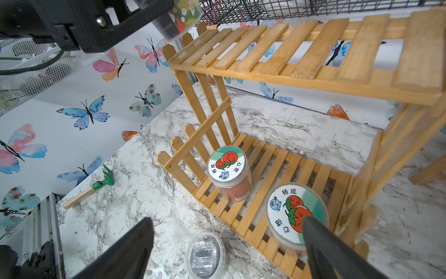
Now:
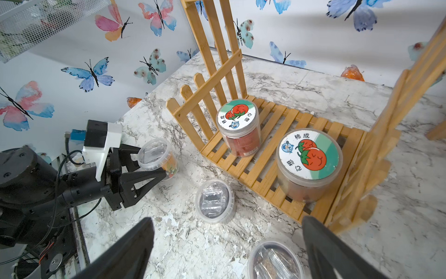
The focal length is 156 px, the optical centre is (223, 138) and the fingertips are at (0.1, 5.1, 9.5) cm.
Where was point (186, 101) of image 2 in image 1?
[177, 151]
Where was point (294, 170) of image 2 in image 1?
[282, 232]
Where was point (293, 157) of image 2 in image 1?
[281, 216]
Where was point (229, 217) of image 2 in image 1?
[221, 273]
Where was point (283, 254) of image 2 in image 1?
out of view
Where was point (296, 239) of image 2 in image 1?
out of view
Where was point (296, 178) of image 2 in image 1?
[285, 241]
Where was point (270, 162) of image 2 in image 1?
[262, 207]
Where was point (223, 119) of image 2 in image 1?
[213, 168]
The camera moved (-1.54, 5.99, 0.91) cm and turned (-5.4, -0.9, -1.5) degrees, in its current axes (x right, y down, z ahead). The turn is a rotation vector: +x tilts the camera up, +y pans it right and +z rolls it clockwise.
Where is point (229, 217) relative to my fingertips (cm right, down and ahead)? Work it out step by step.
Match in image 1: (221, 273)
Lens distortion: small, but non-square pixels can throw off triangulation
Depth by eye ~ 29.6 cm
Right of the camera ~ 1.0 cm
Down from the camera ~ 14.0 cm
From the fingertips = (right, down, depth) - fingertips = (1.0, 14.0, 29.6) - (0.1, 5.1, 9.5) = (0.9, 8.9, 20.1) cm
If I closed now, would that point be between the fingertips? no
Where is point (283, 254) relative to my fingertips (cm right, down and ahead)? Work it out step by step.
Match in image 1: out of view, so can't triangulate
Depth by eye ~ 20.7 cm
Right of the camera ~ 7.9 cm
Down from the camera ~ 14.4 cm
From the fingertips = (right, down, depth) - fingertips = (7.9, 14.4, 20.7) - (0.1, 5.1, 9.5) = (7.8, 9.3, 11.2) cm
If I closed now, would that point be between the fingertips? no
